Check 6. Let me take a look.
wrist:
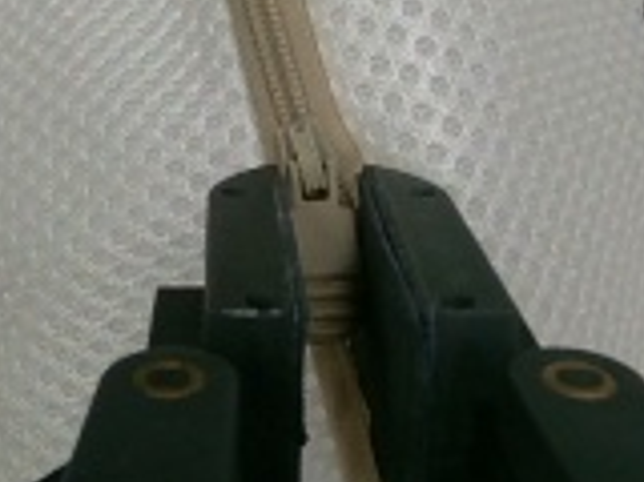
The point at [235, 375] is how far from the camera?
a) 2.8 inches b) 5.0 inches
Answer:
a) 2.8 inches
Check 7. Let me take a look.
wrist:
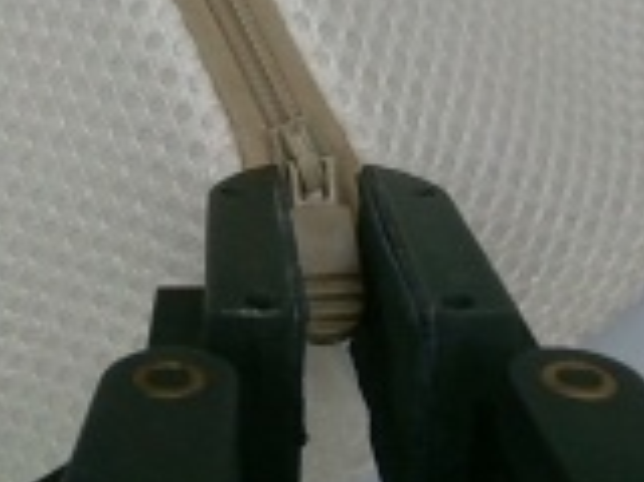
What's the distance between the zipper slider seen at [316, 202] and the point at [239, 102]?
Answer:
0.6 inches
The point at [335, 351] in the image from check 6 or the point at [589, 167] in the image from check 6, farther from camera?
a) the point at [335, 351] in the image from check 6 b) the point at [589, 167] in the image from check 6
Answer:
b) the point at [589, 167] in the image from check 6
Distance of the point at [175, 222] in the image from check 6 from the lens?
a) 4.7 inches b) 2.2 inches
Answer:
a) 4.7 inches
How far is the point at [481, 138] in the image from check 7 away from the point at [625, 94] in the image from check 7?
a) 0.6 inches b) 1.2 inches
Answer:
b) 1.2 inches
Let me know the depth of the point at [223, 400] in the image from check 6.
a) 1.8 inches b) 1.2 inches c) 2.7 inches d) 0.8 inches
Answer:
c) 2.7 inches
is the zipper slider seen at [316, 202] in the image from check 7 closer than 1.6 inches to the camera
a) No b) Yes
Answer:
a) No
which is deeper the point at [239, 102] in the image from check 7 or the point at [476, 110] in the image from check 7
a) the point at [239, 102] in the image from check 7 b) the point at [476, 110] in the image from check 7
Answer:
b) the point at [476, 110] in the image from check 7
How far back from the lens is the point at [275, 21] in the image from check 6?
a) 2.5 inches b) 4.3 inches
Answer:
b) 4.3 inches
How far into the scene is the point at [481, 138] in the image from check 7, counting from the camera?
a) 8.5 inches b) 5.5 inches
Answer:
b) 5.5 inches
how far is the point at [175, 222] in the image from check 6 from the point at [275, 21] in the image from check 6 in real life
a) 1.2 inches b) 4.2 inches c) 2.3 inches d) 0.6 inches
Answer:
a) 1.2 inches
